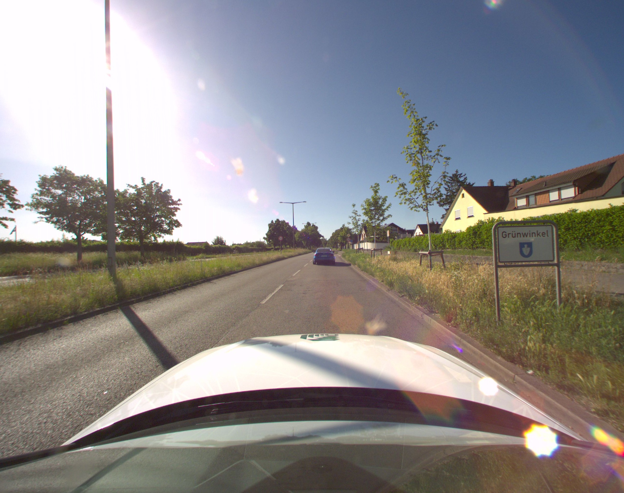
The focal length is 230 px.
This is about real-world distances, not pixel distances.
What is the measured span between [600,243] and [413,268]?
8897mm

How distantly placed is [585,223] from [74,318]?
17.9 m

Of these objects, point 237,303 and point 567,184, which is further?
point 567,184

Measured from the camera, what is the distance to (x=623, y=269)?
7.69 meters

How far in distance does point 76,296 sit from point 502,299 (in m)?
9.55

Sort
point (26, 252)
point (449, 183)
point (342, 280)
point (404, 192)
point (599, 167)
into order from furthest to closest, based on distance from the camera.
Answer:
1. point (26, 252)
2. point (599, 167)
3. point (342, 280)
4. point (404, 192)
5. point (449, 183)

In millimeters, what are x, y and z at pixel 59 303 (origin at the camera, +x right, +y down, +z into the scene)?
(-5814, 1299, 5287)

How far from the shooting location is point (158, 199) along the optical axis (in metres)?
35.2

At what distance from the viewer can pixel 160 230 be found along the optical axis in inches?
1380

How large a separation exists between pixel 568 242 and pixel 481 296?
10.1 meters

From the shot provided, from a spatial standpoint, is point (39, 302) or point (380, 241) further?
point (380, 241)

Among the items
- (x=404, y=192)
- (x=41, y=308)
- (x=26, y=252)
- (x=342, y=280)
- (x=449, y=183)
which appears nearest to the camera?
(x=41, y=308)

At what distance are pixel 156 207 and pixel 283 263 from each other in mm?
29545

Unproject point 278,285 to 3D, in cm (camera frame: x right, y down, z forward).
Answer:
(-149, 158, 928)

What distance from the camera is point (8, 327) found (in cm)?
421

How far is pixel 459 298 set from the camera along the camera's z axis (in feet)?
15.9

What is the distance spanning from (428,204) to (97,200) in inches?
1325

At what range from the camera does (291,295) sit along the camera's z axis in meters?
7.36

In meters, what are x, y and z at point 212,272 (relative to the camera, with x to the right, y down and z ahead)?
(-5.40, 1.40, 12.20)

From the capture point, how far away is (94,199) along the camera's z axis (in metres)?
25.9

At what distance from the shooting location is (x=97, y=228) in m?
27.9

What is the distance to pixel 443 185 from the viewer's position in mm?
8596

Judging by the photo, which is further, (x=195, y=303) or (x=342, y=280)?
(x=342, y=280)
